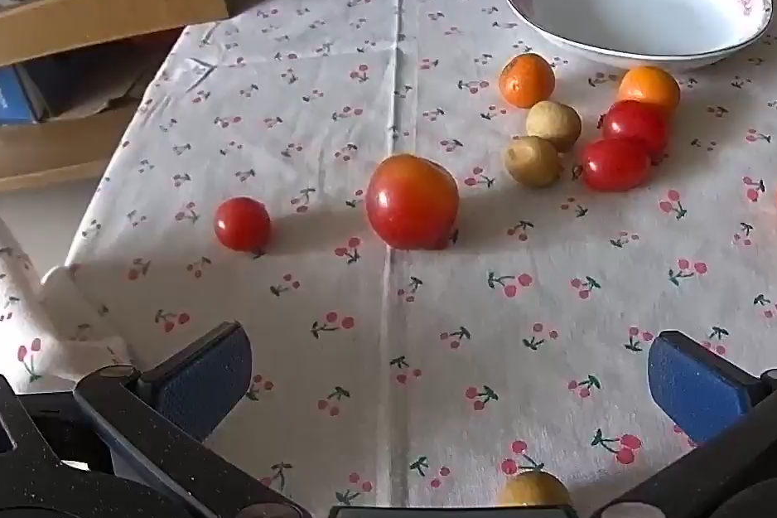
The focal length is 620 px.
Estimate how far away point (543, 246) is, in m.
0.282
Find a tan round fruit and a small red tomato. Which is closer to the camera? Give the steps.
Tan round fruit: pixel (549, 121), depth ≈ 31.5 cm
Small red tomato: pixel (241, 218), depth ≈ 28.4 cm
Comparison: 28.4 < 31.5
Answer: small red tomato
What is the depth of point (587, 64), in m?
0.385
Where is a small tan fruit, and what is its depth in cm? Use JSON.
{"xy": [531, 487], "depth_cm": 18.2}
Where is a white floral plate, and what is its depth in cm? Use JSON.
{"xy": [628, 1], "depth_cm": 42.8}
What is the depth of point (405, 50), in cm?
41.8
